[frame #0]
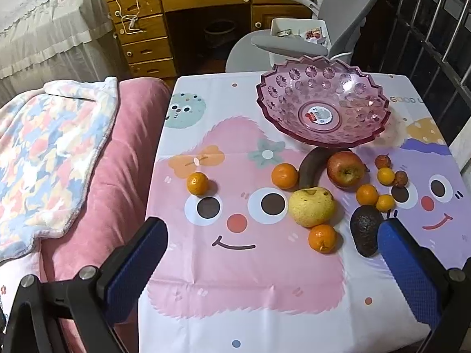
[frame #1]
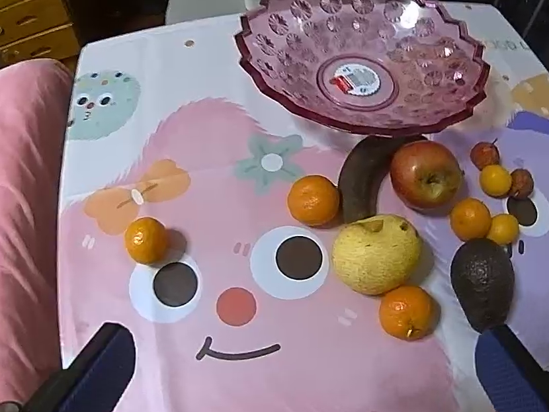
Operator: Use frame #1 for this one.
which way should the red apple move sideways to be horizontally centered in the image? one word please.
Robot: Left
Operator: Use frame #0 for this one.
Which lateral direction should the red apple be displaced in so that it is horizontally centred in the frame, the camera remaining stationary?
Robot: Left
